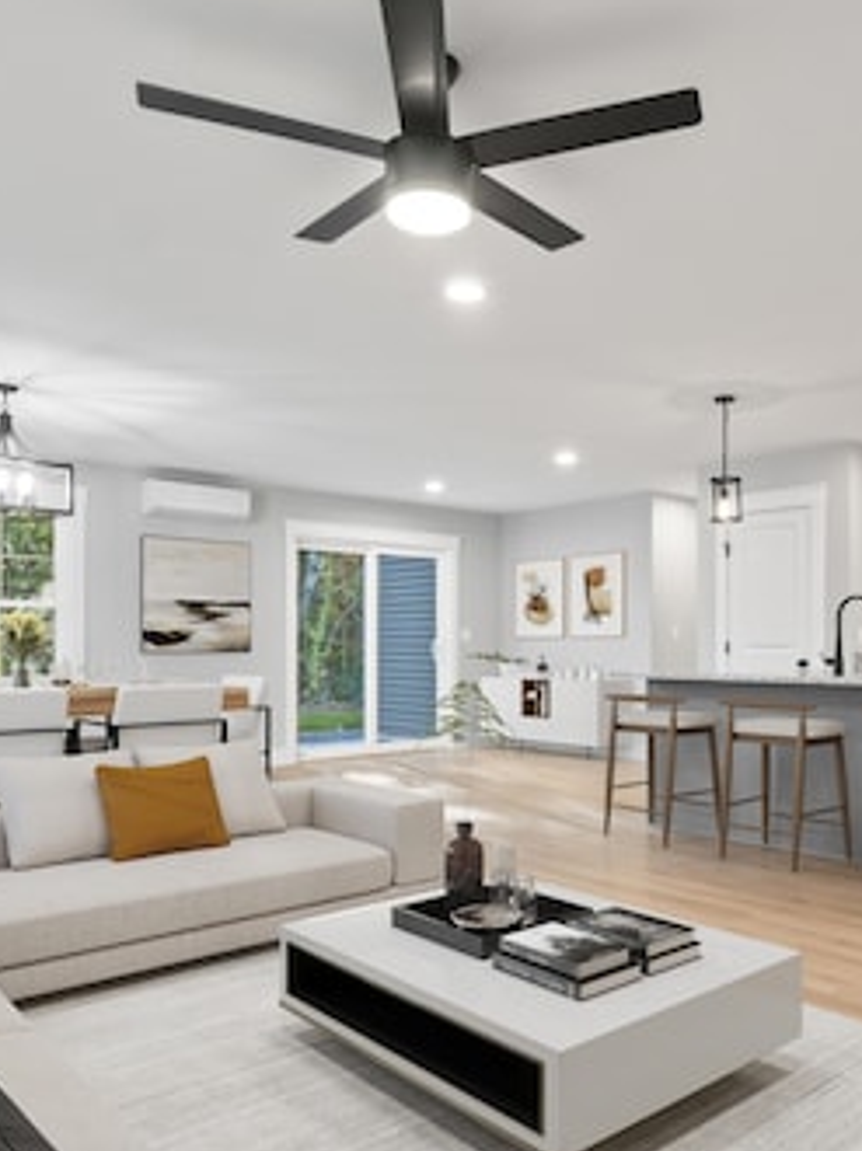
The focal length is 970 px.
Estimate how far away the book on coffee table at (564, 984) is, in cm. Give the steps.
Endpoints: (494, 966), (640, 978)
Real size ≈ 34.3 cm
Size in pixels = √((640 − 494)² + (978 − 966)²) = 146 px
Depth = focal length × real size / size in pixels = 970 × 34.3 / 146 = 227.9 cm
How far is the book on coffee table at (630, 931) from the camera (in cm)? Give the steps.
Endpoints: (567, 920), (695, 957)
Real size ≈ 33.6 cm
Size in pixels = √((695 − 567)² + (957 − 920)²) = 133 px
Depth = focal length × real size / size in pixels = 970 × 33.6 / 133 = 245.1 cm
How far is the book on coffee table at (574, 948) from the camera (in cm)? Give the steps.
Endpoints: (511, 933), (626, 969)
Real size ≈ 28.7 cm
Size in pixels = √((626 − 511)² + (969 − 933)²) = 121 px
Depth = focal length × real size / size in pixels = 970 × 28.7 / 121 = 230.1 cm
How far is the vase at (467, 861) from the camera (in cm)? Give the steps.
Endpoints: (463, 819), (464, 901)
Real size ≈ 23.5 cm
Size in pixels = √((464 − 463)² + (901 − 819)²) = 82 px
Depth = focal length × real size / size in pixels = 970 × 23.5 / 82 = 278.0 cm
